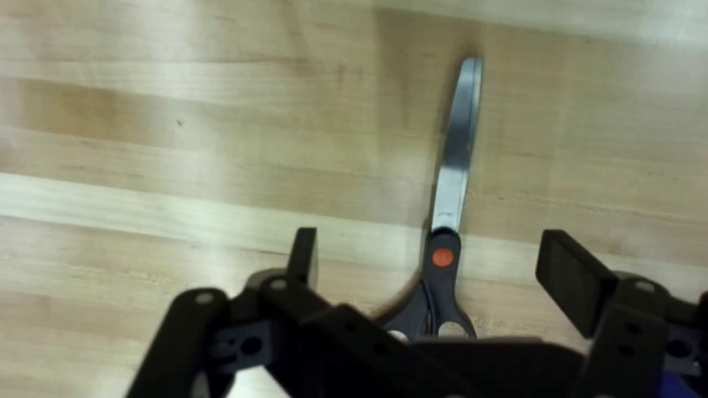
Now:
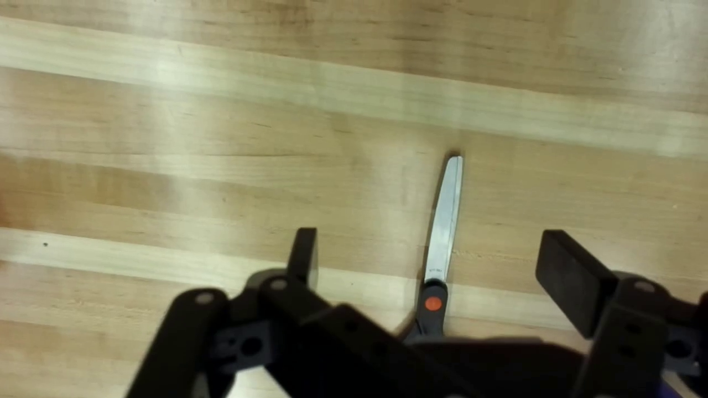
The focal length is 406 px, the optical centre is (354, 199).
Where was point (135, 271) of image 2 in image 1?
[78, 217]
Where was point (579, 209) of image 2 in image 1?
[632, 133]
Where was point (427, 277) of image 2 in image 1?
[435, 225]
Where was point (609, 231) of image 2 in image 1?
[670, 164]
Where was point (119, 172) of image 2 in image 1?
[48, 86]
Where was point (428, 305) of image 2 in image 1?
[436, 259]
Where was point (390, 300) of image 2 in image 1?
[390, 257]
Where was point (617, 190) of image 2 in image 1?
[682, 107]
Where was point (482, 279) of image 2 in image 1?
[504, 228]
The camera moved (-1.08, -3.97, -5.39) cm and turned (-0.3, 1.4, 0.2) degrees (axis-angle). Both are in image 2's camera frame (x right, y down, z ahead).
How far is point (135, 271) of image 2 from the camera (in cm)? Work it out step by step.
In image 1: (78, 217)
Lens distortion: small
Corrected for the turn = (78, 217) rotated by (0.3, -1.4, -0.2) degrees = (63, 216)
Disparity in x = 63 - 135 = -72 px
Pixels from centre = 63 - 354 = -291 px
Depth = (focal length × move right - pixels from centre × move ahead) / disparity = (406 × (-1.08) - (-291) × (-5.39)) / (-72) = (-438.48 - 1568.49) / (-72) = -2006.97 / (-72) = 27.9 cm
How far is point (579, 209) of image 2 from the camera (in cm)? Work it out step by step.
In image 1: (632, 133)
Lens distortion: small
Corrected for the turn = (632, 133) rotated by (0.3, -1.4, -0.2) degrees = (618, 131)
Disparity in y = 131 - 209 = -78 px
Pixels from centre = 131 - 199 = -68 px
Depth = (focal length × move down - pixels from centre × move ahead) / disparity = (406 × (-3.97) - (-68) × (-5.39)) / (-78) = (-1611.82 - 366.52) / (-78) = -1978.34 / (-78) = 25.4 cm
